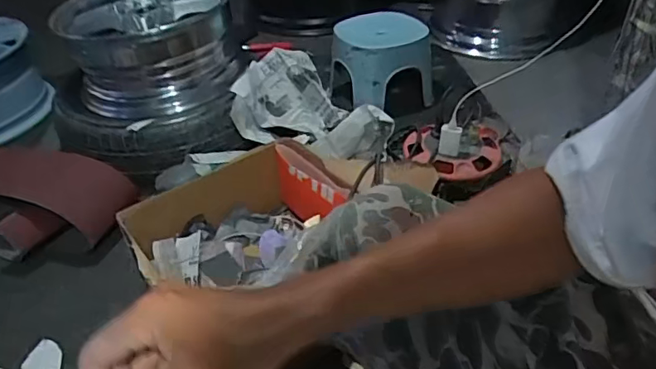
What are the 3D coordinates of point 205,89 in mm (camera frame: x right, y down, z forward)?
(-285, -219, 1206)

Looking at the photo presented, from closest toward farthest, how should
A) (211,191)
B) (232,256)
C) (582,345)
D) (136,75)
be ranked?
(582,345) < (232,256) < (211,191) < (136,75)

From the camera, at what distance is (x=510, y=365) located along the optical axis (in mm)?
372

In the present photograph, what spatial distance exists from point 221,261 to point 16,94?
103.4 centimetres

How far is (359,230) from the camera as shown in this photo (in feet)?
1.395

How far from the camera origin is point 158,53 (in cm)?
113.3

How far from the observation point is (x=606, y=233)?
1.023 ft

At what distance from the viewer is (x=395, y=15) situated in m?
1.444

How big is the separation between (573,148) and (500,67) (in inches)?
55.25

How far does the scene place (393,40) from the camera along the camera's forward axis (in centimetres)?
134.0

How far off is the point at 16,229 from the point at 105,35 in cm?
43.2

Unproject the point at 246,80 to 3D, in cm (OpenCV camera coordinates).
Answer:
(-19.9, -25.4, 127.3)

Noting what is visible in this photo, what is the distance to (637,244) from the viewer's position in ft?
1.009

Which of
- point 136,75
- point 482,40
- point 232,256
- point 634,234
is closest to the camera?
point 634,234

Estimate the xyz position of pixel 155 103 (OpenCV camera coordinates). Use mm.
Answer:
(-393, -184, 1187)

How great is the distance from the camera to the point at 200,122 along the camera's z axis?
1.185 m

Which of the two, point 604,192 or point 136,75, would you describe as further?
point 136,75

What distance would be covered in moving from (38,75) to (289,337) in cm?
159.8

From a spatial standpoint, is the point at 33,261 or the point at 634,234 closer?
the point at 634,234

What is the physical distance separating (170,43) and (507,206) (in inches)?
37.27

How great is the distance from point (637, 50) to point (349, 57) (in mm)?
633

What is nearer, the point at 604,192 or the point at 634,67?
the point at 604,192

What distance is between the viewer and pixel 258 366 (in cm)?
30.9
